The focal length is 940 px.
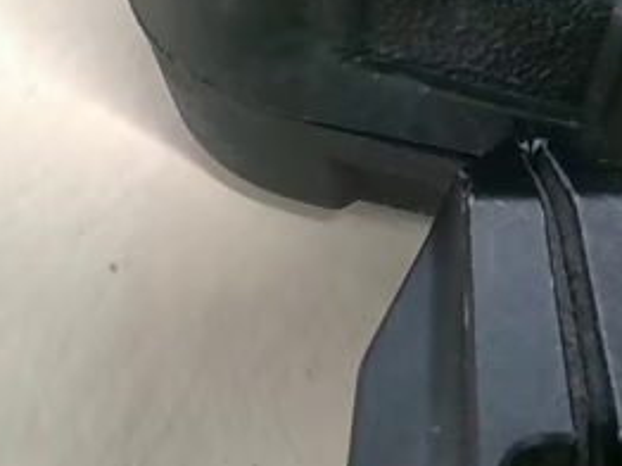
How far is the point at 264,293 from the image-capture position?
4.69 inches

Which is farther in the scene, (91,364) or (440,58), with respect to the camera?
(91,364)

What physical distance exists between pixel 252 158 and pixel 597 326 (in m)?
0.055

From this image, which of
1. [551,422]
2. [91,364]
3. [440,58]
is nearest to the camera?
[551,422]

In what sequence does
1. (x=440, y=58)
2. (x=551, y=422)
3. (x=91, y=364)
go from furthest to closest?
1. (x=91, y=364)
2. (x=440, y=58)
3. (x=551, y=422)

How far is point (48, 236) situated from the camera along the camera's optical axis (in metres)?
0.122

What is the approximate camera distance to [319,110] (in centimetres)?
10.1

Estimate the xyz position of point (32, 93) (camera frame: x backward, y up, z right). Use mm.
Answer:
(-128, 18, -36)

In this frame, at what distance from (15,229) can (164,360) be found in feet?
0.082

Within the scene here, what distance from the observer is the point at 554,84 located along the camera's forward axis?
0.089 meters

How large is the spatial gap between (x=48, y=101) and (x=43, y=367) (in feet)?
0.114

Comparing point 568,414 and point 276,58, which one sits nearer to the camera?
point 568,414

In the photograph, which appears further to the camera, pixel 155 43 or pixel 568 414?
pixel 155 43

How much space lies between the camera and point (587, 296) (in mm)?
65

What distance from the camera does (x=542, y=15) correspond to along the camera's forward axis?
0.270 ft

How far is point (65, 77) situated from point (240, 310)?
1.56 inches

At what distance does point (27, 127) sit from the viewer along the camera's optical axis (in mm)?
127

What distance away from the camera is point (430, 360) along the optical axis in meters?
0.065

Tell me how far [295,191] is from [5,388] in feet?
0.130

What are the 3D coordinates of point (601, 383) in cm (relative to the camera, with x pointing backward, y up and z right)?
(-6.0, -1.0, 1.9)

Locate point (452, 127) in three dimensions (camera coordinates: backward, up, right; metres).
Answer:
(-0.096, 0.011, 0.015)

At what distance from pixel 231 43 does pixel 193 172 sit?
0.089 ft

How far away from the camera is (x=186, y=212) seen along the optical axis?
0.123 metres
